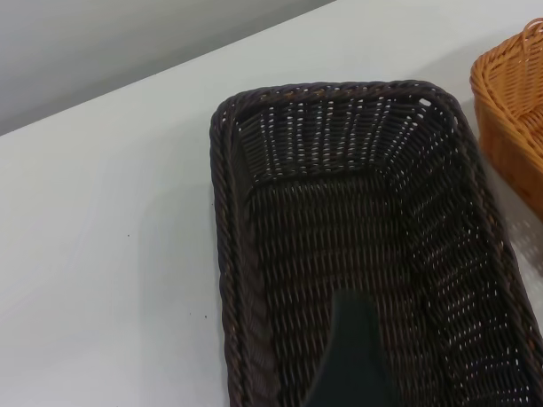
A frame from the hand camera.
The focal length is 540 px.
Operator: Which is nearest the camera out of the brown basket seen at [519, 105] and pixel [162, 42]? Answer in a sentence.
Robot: In the comparison between the brown basket seen at [519, 105] and pixel [162, 42], the closer to the camera is the brown basket seen at [519, 105].
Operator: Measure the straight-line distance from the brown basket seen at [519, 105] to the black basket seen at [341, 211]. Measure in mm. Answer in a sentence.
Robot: Measured in 3D, the distance from the brown basket seen at [519, 105] to the black basket seen at [341, 211] is 208mm.
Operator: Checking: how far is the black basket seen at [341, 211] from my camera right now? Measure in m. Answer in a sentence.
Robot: From where the picture was taken, the black basket seen at [341, 211] is about 0.50m away.
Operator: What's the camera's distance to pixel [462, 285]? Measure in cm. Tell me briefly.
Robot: Measured from the camera, pixel [462, 285] is 42cm away.
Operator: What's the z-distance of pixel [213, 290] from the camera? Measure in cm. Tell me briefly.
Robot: The z-distance from the camera to pixel [213, 290] is 47cm.
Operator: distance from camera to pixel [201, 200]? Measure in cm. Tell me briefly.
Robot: Pixel [201, 200] appears at a camera distance of 52cm.
